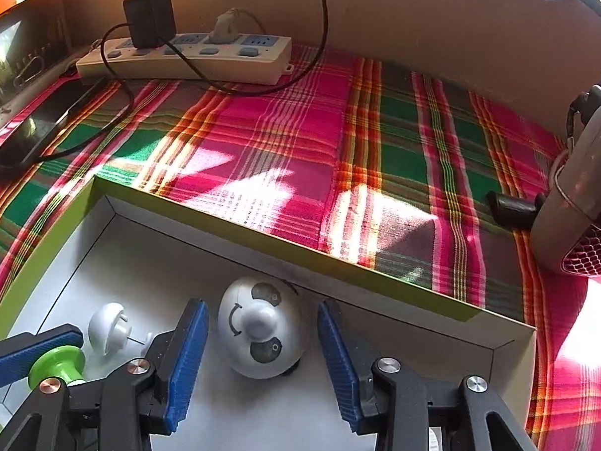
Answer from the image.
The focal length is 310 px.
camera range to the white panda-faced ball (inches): 4.5
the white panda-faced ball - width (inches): 1.4
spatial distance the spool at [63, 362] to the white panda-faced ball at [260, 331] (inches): 3.4
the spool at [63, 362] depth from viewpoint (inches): 4.0
